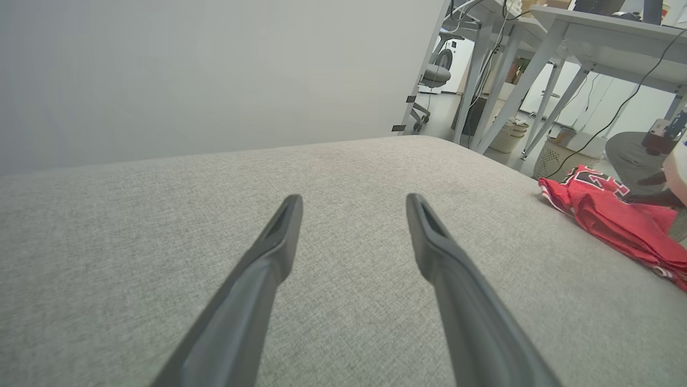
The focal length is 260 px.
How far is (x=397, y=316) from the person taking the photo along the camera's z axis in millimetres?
141

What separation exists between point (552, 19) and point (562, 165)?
0.668m

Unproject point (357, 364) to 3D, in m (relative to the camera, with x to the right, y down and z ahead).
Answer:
(0.007, 0.081, 0.115)

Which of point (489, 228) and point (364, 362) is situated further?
point (489, 228)

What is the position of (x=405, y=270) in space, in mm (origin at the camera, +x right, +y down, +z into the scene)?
(42, 57, 172)

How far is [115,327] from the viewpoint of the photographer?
0.338ft

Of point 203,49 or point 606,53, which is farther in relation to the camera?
point 606,53

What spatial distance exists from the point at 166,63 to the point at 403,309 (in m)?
0.460

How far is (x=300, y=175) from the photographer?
0.258m

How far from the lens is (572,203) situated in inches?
12.87

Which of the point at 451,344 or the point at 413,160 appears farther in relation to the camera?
the point at 413,160

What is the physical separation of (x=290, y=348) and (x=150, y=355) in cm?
5.4

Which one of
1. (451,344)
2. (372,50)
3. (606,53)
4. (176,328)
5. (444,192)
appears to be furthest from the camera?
(606,53)

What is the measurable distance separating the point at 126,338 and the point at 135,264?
4.1 centimetres

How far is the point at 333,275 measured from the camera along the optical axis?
155mm

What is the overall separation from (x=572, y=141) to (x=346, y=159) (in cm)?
133.6

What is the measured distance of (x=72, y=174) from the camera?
7.36 inches

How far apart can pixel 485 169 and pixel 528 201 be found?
100 millimetres

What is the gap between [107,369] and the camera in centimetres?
9.0

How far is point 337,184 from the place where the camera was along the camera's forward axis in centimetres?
25.6

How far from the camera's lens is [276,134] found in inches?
22.40

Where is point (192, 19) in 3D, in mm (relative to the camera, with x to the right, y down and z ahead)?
(-222, -243, 378)

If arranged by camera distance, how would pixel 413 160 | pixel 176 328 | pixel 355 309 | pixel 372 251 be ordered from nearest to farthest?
pixel 176 328 → pixel 355 309 → pixel 372 251 → pixel 413 160
